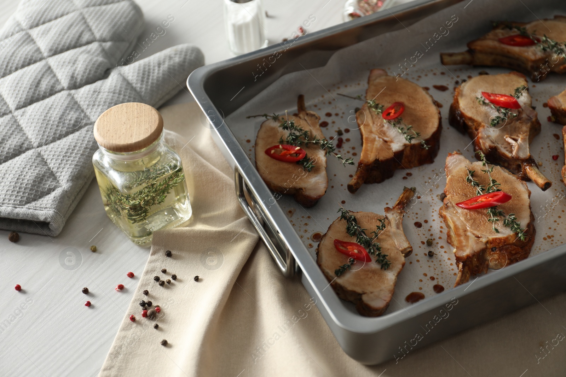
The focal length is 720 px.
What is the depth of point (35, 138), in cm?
60.4
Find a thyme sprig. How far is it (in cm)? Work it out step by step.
Pixel: (303, 139)
Edge pixels: (249, 115), (353, 164)
Span in the image = sqrt((353 - 249)**2 + (164 - 115)**2) = 115 px
Actual span ~ 9.7 cm
Depth = focal length * actual span / span in the image = 720 * 9.7 / 115 = 60.7 cm
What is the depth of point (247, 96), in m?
0.637
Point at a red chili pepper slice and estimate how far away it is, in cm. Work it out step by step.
Pixel: (485, 200)
Edge pixels: (457, 205), (511, 196)
Span in the image = sqrt((511 - 457)**2 + (205 - 196)**2) = 55 px
Actual span ~ 4.3 cm
Depth = focal length * actual span / span in the image = 720 * 4.3 / 55 = 56.3 cm
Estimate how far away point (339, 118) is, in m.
0.648
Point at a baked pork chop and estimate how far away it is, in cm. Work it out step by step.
Pixel: (481, 221)
Edge pixels: (459, 153), (497, 268)
Span in the image = sqrt((497 - 459)**2 + (268 - 153)**2) = 121 px
Actual span ~ 9.5 cm
Depth = focal length * actual span / span in the image = 720 * 9.5 / 121 = 56.5 cm
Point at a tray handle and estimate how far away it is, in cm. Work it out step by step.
Pixel: (271, 246)
Edge pixels: (234, 169), (291, 275)
Span in the image = sqrt((291 - 234)**2 + (275 - 169)**2) = 120 px
Actual span ~ 9.3 cm
Depth = focal length * actual span / span in the image = 720 * 9.3 / 120 = 55.8 cm
